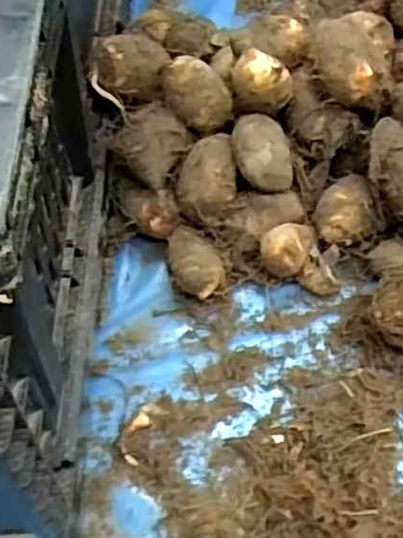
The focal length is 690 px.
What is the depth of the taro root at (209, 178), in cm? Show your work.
Edges: (207, 136), (207, 224)
Actual size ≈ 5.3 cm
Size in pixels = 224 − 136 = 88 px
Depth = focal length × actual size / size in pixels = 690 × 5.3 / 88 = 41.6 cm
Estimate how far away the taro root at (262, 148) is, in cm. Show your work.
Edges: (262, 114), (262, 192)
Actual size ≈ 4.7 cm
Size in pixels = 192 − 114 = 78 px
Depth = focal length × actual size / size in pixels = 690 × 4.7 / 78 = 41.6 cm
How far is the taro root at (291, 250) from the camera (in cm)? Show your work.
Edges: (259, 247), (315, 246)
Actual size ≈ 3.4 cm
Size in pixels = √((315 − 259)² + (247 − 246)²) = 56 px
Depth = focal length × actual size / size in pixels = 690 × 3.4 / 56 = 41.9 cm
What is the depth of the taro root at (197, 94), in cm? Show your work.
Edges: (168, 64), (224, 126)
Actual size ≈ 5.1 cm
Size in pixels = √((224 − 168)² + (126 − 64)²) = 84 px
Depth = focal length × actual size / size in pixels = 690 × 5.1 / 84 = 41.9 cm
